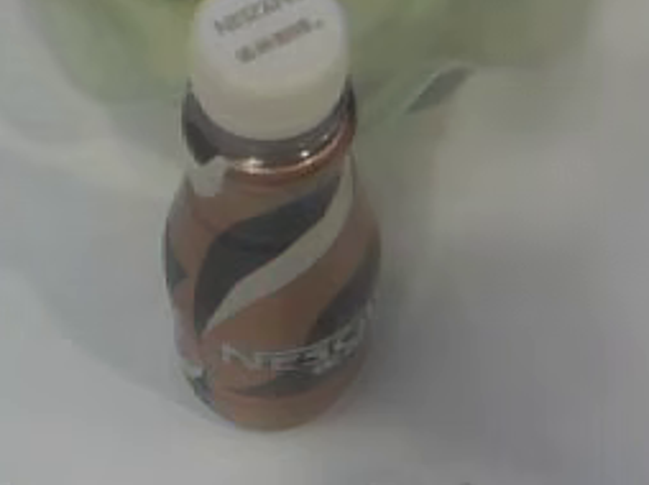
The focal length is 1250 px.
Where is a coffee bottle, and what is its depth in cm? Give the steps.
Location: (269, 233)
Edges: (177, 199), (364, 199)
Size in the image = 364 − 177 = 187 px
Real size ≈ 4.4 cm
Distance = focal length × real size / size in the image = 1250 × 4.4 / 187 = 29.4 cm
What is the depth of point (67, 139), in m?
0.435
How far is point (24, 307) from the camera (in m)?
0.406
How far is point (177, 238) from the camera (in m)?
0.309
